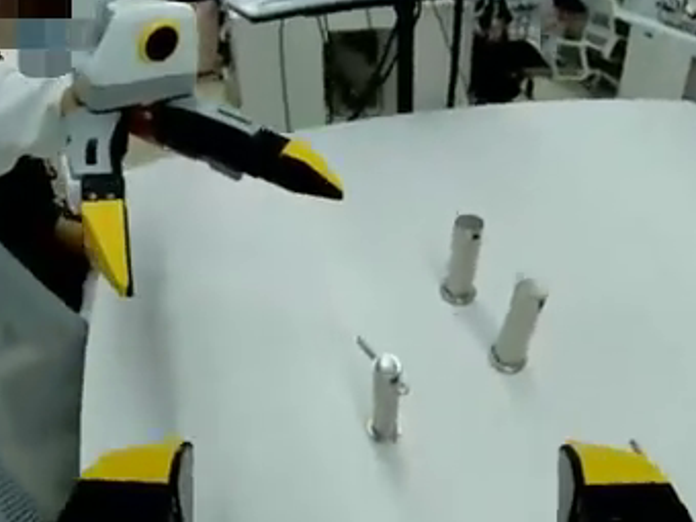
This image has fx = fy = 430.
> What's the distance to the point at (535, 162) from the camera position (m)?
0.474
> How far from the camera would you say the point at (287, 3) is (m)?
0.534
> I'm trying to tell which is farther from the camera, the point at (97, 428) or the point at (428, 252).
point at (428, 252)
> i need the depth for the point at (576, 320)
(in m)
0.284
